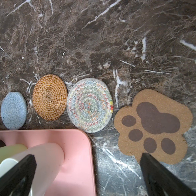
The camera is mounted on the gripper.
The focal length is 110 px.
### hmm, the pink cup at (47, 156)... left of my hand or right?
left

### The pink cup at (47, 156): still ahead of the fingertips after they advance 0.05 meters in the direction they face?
yep

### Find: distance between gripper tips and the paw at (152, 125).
approx. 0.147 meters

